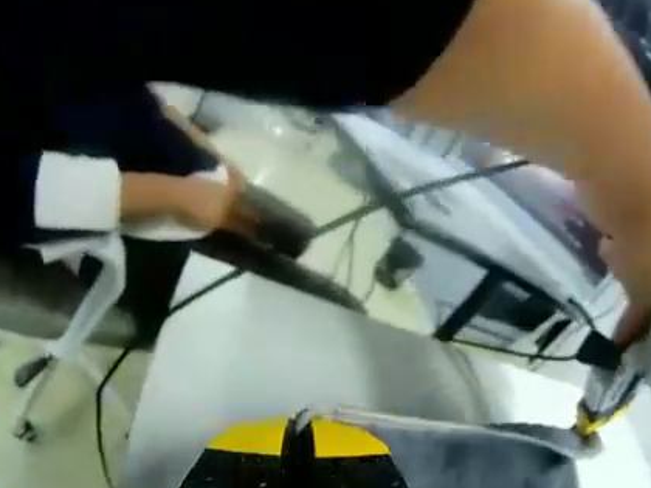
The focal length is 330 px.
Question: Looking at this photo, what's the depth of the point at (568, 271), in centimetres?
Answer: Around 26.0 cm.

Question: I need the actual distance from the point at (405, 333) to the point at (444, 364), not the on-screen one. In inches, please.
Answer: I'd say 1.9 in.

